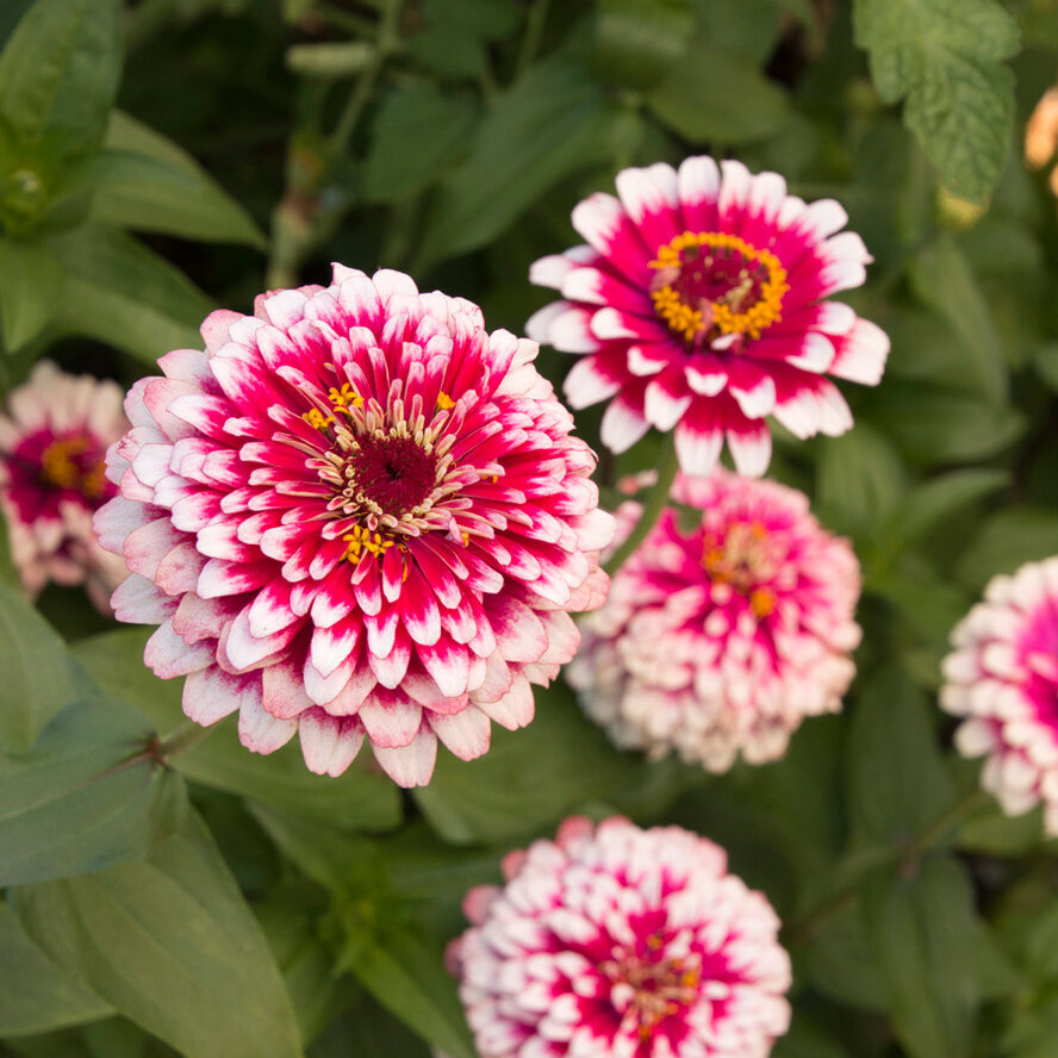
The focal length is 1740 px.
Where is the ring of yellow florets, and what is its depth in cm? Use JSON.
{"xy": [717, 285], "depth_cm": 26.7}
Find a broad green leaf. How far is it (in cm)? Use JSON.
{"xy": [231, 755], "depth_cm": 28.0}
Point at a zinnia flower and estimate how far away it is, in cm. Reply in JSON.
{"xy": [356, 523], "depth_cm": 22.4}
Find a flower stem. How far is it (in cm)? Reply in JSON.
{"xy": [649, 505], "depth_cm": 28.1}
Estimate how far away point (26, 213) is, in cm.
29.0
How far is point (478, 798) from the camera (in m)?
0.322
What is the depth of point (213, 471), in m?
0.212
